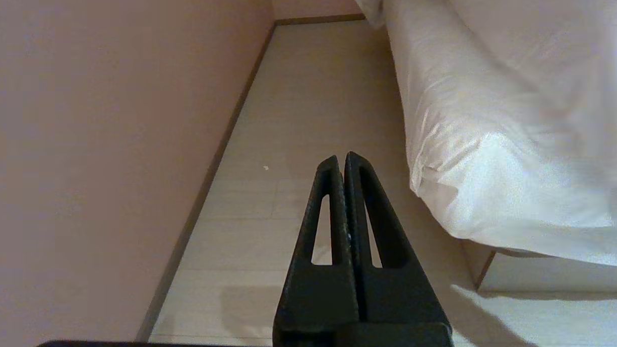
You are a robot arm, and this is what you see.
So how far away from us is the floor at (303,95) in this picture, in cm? 156.5 centimetres
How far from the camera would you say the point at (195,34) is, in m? 1.114 metres
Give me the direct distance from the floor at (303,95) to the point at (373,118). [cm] 37.2 centimetres
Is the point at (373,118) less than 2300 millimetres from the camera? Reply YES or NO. YES
